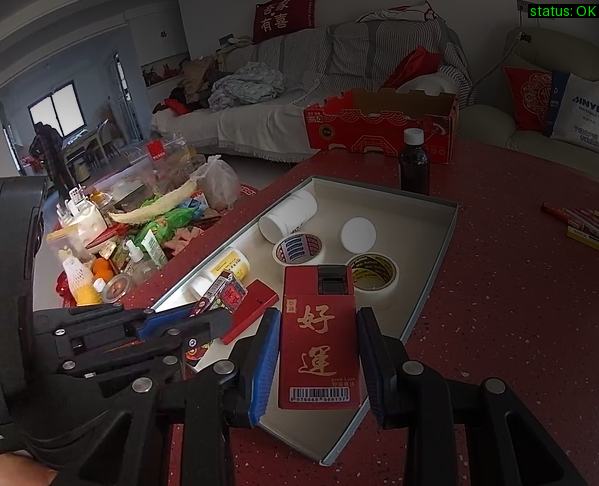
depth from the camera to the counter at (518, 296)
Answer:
20.0cm.
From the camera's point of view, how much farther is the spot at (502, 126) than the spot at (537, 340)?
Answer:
60.0cm.
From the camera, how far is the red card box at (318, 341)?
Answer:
10.9cm.
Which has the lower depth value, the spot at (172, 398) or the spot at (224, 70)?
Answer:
The spot at (172, 398).
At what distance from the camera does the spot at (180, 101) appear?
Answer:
222.0cm.
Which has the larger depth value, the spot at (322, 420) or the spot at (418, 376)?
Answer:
The spot at (322, 420).
